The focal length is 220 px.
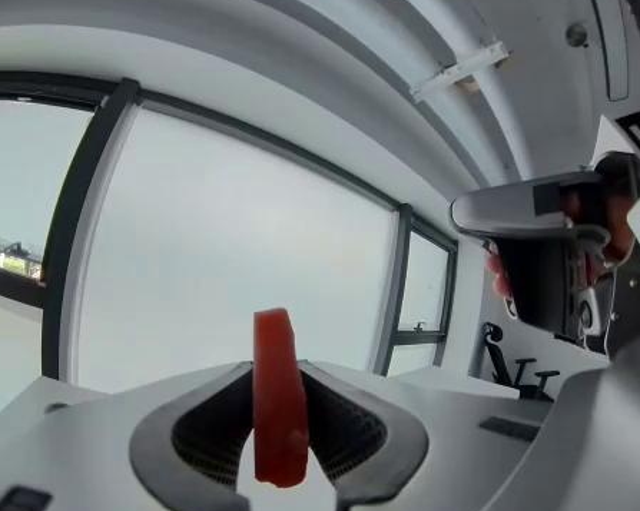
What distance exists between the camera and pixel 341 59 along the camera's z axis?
704 mm

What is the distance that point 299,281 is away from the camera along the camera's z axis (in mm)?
1037

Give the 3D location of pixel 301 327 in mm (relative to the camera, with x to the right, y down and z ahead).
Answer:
(-85, 355, 1040)

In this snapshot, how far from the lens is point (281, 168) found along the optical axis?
98.7 cm

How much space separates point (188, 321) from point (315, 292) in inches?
24.22

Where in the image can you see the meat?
(277,395)

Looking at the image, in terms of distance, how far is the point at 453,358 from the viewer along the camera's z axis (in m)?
1.712

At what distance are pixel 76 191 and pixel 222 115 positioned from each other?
2.099 feet

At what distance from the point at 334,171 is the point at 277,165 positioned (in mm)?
304

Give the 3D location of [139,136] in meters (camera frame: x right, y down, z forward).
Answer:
(-0.691, -0.487, 0.606)

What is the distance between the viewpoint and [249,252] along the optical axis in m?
0.888

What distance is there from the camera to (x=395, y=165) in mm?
1013

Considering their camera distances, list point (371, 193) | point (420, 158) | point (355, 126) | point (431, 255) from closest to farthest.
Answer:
point (355, 126) < point (420, 158) < point (371, 193) < point (431, 255)

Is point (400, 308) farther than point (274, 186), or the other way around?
point (400, 308)

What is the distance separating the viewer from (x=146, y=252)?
63.9 centimetres

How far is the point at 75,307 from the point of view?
1.466 ft

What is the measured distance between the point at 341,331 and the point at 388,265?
0.536 m

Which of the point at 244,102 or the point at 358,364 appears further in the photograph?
the point at 358,364
